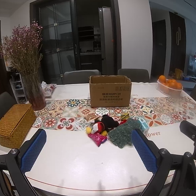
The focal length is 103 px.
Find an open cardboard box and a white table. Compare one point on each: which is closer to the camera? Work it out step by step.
Open cardboard box: at (110, 91), depth ≈ 55.6 cm
White table: at (83, 164), depth ≈ 32.1 cm
Depths: 32.1 < 55.6
Answer: white table
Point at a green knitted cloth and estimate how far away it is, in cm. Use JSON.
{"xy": [121, 134], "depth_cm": 37.6}
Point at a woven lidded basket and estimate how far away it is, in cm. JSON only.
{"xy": [13, 126], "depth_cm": 36.9}
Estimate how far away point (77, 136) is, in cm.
44.1
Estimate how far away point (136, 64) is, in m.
1.605
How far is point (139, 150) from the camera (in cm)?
8.7
